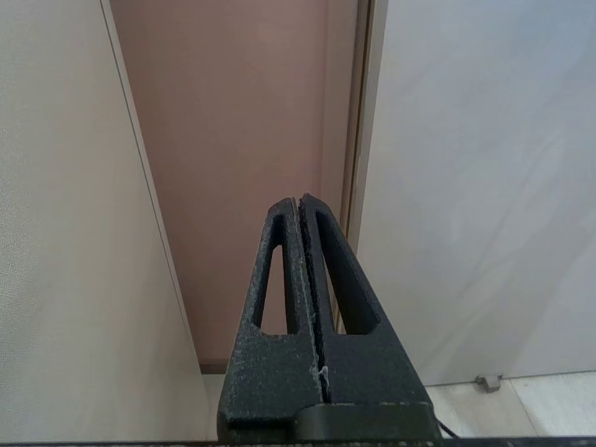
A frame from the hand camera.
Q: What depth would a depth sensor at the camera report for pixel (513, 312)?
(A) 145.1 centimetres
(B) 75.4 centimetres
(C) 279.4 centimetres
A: B
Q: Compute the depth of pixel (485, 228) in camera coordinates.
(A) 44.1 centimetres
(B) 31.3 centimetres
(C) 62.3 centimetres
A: C
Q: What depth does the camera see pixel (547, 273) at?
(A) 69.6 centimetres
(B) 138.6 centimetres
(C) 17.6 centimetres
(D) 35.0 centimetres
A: A
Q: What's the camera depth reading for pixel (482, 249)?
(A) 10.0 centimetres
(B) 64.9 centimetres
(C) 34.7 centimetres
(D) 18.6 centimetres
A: B
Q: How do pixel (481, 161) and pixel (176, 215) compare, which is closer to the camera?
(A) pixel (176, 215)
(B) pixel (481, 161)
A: B
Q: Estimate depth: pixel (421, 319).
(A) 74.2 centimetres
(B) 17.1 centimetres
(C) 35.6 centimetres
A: A
